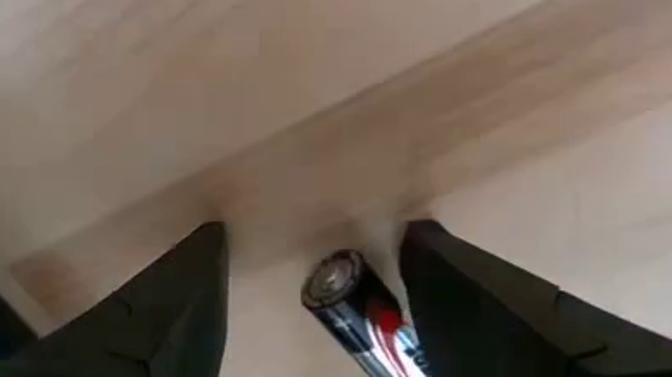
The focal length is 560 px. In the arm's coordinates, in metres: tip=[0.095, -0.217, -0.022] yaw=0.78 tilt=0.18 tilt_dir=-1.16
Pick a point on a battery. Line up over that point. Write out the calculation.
Battery: at (349, 300)
Spot straight below the gripper: (315, 248)
Error right in the image ≈ 0.005 m
Error up in the image ≈ 0.004 m
Image right, in the arm's axes = (cos(yaw), sin(yaw)) = (cos(0.78), sin(0.78)) = (0.711, 0.703)
Image up, in the arm's axes = (-sin(yaw), cos(yaw)) = (-0.703, 0.711)
Move = error right * image right + error up * image up = 0.005 * (0.711, 0.703) + 0.004 * (-0.703, 0.711) = (0.001, 0.006) m
New position = tip + move = (0.095, -0.217) + (0.001, 0.006) = (0.096, -0.211) m
Length of the move = sqrt(0.001^2 + 0.006^2) = 0.006 m
Lined up before moving (within 0.02 m)? 0.006 < 0.02, so yes
